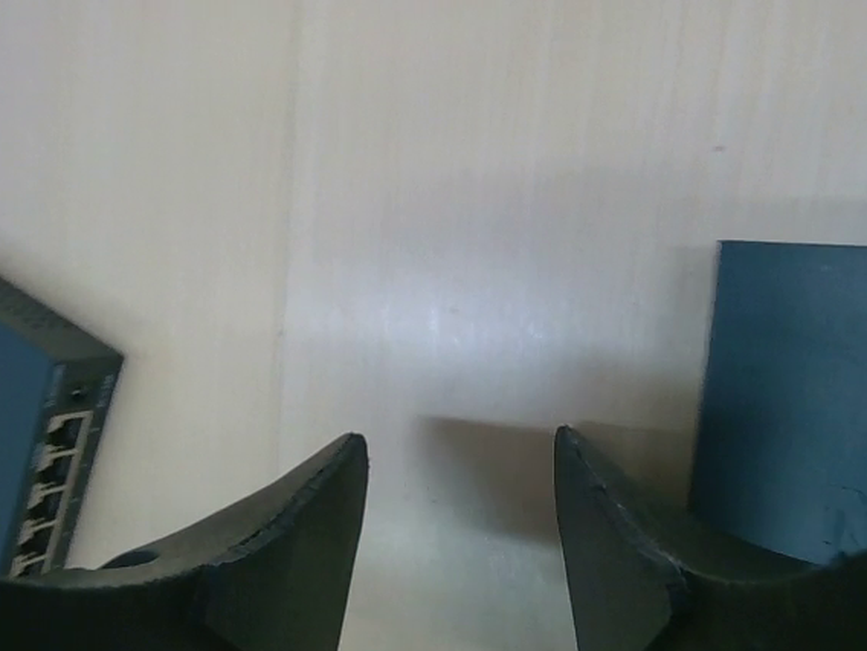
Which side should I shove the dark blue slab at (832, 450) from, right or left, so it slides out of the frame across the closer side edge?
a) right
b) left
b)
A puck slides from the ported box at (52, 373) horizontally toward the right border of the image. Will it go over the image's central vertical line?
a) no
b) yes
b)
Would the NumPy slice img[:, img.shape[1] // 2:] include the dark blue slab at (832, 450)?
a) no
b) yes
b)
